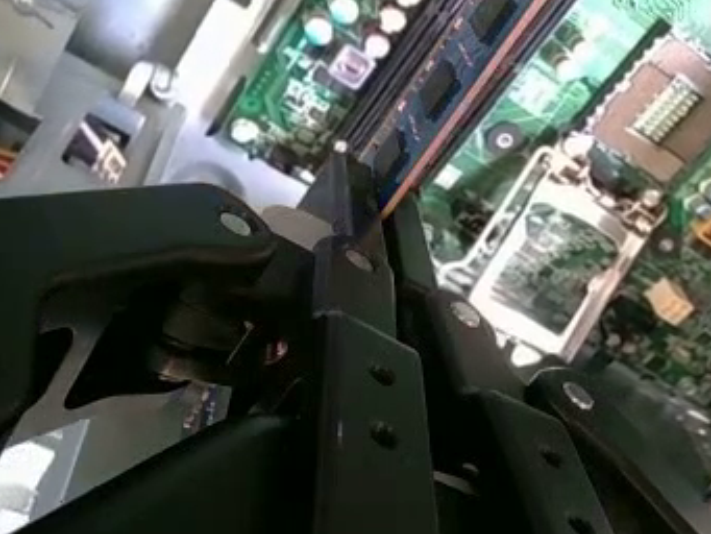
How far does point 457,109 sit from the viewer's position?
0.13 meters

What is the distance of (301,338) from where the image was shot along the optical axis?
0.329ft

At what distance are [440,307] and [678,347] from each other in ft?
0.76

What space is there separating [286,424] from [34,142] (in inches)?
5.86

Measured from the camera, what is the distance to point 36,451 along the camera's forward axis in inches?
5.67

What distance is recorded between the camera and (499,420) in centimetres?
9.5

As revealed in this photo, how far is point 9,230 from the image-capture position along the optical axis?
85 millimetres

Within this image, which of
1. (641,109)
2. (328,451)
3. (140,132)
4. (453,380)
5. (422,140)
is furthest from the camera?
(641,109)

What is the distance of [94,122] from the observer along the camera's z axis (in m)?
0.23

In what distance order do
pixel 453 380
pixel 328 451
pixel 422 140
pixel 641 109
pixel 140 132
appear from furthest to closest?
pixel 641 109 → pixel 140 132 → pixel 422 140 → pixel 453 380 → pixel 328 451

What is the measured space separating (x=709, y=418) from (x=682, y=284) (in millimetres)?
68

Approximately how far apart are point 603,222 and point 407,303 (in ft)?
0.58

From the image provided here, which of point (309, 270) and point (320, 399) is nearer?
point (320, 399)

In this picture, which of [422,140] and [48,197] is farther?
[422,140]

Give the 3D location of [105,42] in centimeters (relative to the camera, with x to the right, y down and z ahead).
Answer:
(-8.1, -7.3, 26.1)

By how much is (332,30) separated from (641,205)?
4.82 inches

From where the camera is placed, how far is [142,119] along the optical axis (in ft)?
0.82

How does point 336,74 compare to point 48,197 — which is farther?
point 336,74

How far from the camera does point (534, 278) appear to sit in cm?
30.4

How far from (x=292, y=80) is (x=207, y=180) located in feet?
0.17

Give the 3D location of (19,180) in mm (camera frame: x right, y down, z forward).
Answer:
(-80, -21, 193)

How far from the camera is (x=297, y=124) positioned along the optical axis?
0.27 meters

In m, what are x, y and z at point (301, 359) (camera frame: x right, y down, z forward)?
(-0.006, 0.011, 0.097)
